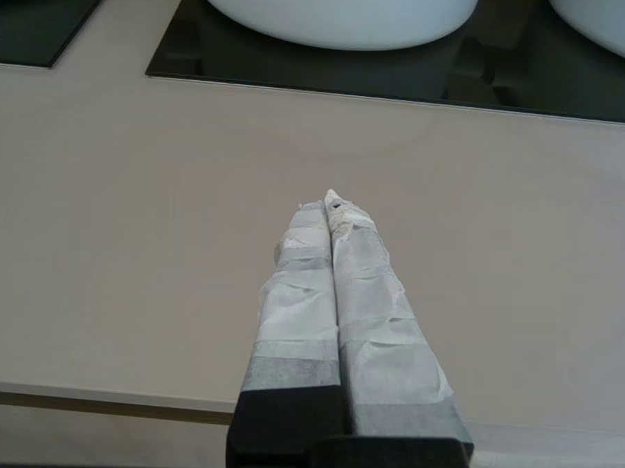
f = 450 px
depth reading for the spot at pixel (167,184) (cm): 28.9
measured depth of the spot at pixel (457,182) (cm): 31.1
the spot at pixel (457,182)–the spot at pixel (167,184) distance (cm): 19.7
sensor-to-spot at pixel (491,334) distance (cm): 24.5
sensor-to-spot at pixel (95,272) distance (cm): 24.6
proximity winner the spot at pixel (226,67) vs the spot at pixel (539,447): spot at pixel (539,447)
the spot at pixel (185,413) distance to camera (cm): 20.6
